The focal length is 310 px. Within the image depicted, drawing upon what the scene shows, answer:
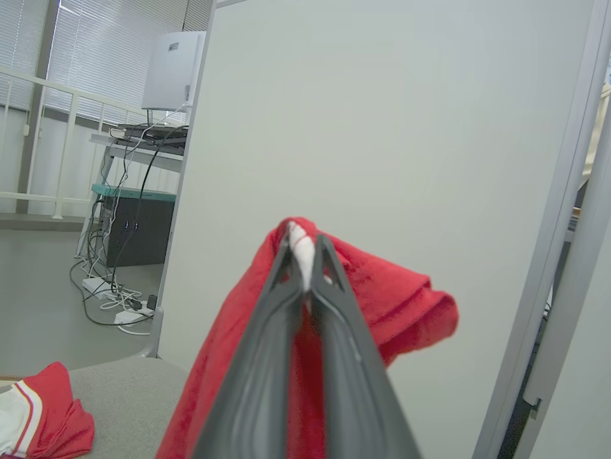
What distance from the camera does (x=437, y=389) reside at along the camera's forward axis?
568 millimetres

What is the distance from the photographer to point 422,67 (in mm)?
581

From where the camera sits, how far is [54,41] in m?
1.990

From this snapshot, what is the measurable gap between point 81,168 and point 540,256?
9.286 feet

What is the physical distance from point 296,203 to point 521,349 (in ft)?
1.717

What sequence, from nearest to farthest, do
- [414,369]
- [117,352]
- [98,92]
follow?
[414,369] < [117,352] < [98,92]

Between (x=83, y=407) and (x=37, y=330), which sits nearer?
(x=83, y=407)

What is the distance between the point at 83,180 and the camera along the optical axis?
2.397m

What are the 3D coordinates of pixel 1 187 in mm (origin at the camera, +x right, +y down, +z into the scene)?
(-2035, -278, 2031)

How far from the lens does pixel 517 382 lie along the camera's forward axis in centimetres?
50.0

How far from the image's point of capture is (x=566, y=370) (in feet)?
1.500

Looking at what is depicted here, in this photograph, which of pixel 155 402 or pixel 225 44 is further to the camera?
pixel 225 44

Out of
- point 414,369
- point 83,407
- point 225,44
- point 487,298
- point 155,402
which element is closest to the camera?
point 83,407

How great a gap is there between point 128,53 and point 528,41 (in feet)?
8.554

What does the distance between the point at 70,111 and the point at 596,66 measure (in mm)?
2755

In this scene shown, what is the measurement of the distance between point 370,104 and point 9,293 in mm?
1779

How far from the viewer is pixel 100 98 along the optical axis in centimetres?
217.8

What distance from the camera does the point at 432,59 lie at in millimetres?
571

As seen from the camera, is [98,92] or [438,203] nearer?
[438,203]

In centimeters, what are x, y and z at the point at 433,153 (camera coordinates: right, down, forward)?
(23.7, -14.1, 57.3)

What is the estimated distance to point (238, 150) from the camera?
0.861 metres

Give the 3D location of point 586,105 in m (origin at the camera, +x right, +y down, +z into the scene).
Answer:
(0.418, -0.184, 0.439)

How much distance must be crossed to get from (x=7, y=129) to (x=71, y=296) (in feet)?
4.526
